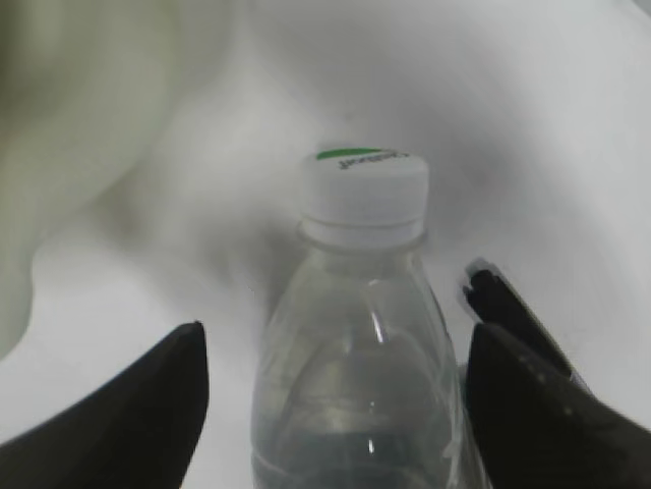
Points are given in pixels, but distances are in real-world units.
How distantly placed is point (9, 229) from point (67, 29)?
6.1cm

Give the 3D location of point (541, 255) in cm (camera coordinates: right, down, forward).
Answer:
(7.1, 0.9, 16.6)

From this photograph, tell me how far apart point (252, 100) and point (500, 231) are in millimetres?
88

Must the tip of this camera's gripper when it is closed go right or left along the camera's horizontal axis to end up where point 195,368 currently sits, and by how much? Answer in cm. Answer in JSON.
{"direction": "left", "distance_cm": 3.1}

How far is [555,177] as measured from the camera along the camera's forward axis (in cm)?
15.7

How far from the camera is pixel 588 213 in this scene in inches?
6.37

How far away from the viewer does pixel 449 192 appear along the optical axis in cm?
15.6

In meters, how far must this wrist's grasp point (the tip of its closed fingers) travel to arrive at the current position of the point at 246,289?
0.054

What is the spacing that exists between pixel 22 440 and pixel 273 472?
0.415 feet

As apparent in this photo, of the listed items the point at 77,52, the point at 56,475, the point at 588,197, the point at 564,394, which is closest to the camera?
the point at 56,475

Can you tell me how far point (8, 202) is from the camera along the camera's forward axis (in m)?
0.145

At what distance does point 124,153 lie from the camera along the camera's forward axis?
0.477 feet

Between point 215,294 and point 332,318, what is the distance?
39 millimetres

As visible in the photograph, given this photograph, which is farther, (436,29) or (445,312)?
(445,312)

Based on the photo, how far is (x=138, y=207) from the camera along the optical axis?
0.151 metres

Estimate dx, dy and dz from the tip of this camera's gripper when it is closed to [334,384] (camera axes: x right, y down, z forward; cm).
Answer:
(0.0, 1.8, 5.0)

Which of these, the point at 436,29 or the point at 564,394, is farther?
the point at 436,29

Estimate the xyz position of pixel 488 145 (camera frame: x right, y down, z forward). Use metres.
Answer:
(0.049, -0.025, 0.152)

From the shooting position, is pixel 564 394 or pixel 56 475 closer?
pixel 56 475

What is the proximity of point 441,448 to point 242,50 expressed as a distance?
0.491 ft

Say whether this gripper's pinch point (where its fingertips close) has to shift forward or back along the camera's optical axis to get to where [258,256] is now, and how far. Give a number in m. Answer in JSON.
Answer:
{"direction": "forward", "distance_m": 0.040}

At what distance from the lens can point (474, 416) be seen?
116mm

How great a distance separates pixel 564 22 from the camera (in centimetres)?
14.1

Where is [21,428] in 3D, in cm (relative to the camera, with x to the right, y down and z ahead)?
(-10.6, 7.0, 17.6)

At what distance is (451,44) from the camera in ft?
0.463

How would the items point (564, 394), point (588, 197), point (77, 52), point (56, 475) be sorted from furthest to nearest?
1. point (588, 197)
2. point (77, 52)
3. point (564, 394)
4. point (56, 475)

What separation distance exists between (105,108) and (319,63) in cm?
6.1
